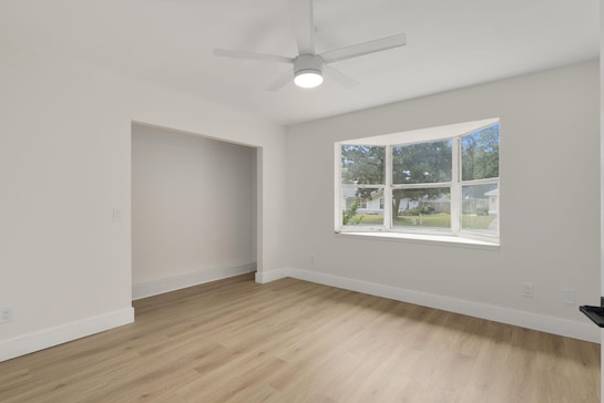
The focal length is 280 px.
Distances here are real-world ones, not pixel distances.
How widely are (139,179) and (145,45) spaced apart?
1.93 meters

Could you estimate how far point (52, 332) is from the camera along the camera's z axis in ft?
7.67

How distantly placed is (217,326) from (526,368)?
2.60 m

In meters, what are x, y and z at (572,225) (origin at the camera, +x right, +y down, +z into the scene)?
(2.45, 0.22, 2.68)

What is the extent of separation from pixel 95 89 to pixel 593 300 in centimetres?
493

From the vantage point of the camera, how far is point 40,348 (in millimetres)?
2271

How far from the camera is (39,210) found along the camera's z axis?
2.31m

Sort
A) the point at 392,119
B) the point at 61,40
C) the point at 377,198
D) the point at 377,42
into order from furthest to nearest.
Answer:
1. the point at 377,198
2. the point at 392,119
3. the point at 61,40
4. the point at 377,42

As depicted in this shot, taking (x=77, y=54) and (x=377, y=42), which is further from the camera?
(x=77, y=54)

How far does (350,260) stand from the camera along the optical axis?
4.08 meters

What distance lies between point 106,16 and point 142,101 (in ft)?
3.68

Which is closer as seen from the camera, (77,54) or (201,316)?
(77,54)

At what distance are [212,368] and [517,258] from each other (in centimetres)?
301

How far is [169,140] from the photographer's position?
398 centimetres

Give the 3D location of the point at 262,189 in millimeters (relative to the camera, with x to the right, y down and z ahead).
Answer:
(-625, -175, 4373)

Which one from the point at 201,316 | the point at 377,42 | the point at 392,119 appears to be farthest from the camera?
the point at 392,119

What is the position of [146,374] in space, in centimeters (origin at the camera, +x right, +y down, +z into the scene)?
(-112, 125, 198)

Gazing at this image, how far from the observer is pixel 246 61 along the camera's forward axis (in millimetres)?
2543

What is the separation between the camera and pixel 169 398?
1.75 meters

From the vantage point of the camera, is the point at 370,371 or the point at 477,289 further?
the point at 477,289

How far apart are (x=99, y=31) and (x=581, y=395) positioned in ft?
13.6

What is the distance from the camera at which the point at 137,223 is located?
369cm

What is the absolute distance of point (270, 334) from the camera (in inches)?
104
